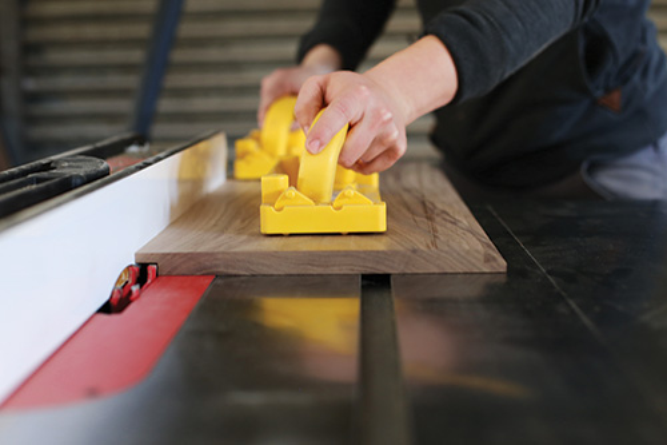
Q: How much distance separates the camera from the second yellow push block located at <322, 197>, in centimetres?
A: 60.0 centimetres.
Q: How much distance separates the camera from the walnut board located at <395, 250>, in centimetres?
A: 53.9 centimetres.
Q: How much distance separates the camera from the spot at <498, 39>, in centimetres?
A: 64.2 centimetres.
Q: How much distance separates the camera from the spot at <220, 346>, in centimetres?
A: 44.8 centimetres.
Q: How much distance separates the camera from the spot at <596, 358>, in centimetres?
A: 42.9 centimetres.
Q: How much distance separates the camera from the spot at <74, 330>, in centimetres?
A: 47.6 centimetres.
